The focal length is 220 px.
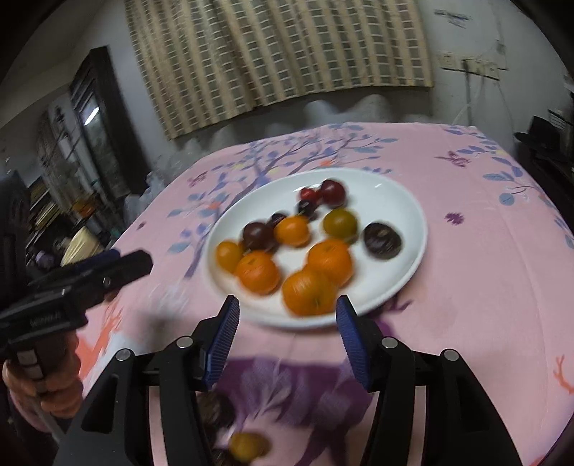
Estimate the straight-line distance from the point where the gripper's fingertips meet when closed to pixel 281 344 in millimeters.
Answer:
71

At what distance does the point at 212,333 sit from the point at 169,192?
57.5 centimetres

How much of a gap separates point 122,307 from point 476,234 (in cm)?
49.6

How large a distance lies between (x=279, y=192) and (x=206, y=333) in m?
0.280

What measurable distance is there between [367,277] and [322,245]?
5.5cm

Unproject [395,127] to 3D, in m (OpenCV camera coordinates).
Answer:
(0.277, -0.303, 0.466)

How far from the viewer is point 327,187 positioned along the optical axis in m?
0.275

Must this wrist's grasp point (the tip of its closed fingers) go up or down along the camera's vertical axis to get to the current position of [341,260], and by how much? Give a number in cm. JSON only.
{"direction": "up", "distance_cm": 2.3}

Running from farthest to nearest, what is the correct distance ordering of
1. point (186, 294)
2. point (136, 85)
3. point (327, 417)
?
point (136, 85), point (186, 294), point (327, 417)

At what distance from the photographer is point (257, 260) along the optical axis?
0.673ft

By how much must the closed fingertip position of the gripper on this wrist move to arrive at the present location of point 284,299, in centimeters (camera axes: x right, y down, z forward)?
(-0.4, 0.8, 4.6)

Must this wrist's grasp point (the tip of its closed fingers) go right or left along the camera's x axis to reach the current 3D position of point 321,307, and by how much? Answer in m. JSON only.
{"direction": "right", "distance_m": 0.025}

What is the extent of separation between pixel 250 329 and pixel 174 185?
1.764ft

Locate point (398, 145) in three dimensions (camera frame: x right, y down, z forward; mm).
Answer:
(236, -213, 400)

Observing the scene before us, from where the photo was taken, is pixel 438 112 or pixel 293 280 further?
pixel 438 112

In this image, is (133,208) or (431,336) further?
(133,208)

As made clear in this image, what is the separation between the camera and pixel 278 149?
524 millimetres

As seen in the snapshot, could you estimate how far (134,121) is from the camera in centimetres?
112.7

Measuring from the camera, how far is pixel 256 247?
24.0 centimetres

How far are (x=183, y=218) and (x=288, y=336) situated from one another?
333 millimetres

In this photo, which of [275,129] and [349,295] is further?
[275,129]

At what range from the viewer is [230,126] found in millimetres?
1051

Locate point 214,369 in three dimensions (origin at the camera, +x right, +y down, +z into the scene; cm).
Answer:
(-2.8, 4.7, 7.0)

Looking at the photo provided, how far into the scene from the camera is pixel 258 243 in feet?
0.782

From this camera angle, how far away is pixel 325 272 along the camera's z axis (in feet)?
0.600

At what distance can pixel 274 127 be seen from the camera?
100.9 cm

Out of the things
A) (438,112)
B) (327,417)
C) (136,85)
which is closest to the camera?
(327,417)
